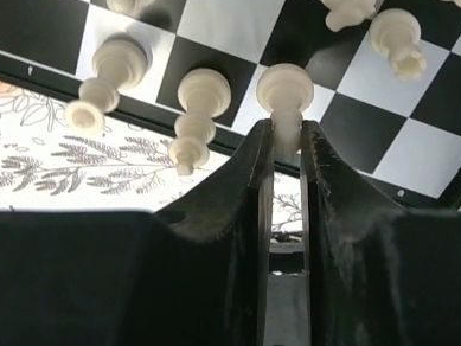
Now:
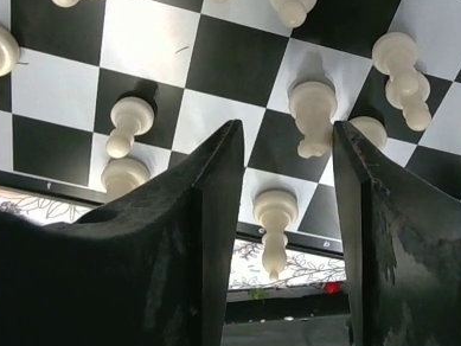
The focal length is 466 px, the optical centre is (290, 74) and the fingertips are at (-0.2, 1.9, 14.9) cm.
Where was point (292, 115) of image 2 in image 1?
out of view
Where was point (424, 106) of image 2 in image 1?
out of view
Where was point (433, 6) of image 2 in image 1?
out of view
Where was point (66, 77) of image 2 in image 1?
out of view
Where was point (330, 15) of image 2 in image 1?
out of view
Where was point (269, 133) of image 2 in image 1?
[290, 19]
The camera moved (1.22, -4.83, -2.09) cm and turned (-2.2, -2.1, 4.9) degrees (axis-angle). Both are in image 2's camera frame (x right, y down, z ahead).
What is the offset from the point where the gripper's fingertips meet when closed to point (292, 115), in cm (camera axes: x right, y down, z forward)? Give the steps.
Match in image 1: out of view, so can't triangulate
Depth: about 17.4 cm
Right of the camera = (x - centre x) * depth / focal length = (292 - 290) * 17.4 / 466 = 0.1 cm
Down from the camera = (y - centre y) * depth / focal length = (115 - 74) * 17.4 / 466 = 1.5 cm
Offset = (right, down, depth) - fingertips = (0.1, 1.5, 17.4) - (-0.2, 1.9, 14.9) = (0.3, -0.4, 2.5) cm
Between the fingers? no
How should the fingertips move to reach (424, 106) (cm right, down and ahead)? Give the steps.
Match in image 1: out of view, so can't triangulate
Depth: about 15.6 cm
Right of the camera = (x - centre x) * depth / focal length = (424 - 290) * 15.6 / 466 = 4.5 cm
Down from the camera = (y - centre y) * depth / focal length = (106 - 74) * 15.6 / 466 = 1.1 cm
Offset = (right, down, depth) - fingertips = (4.5, 1.1, 15.6) - (-0.2, 1.9, 14.9) = (4.7, -0.8, 0.7) cm
Between the fingers? maybe
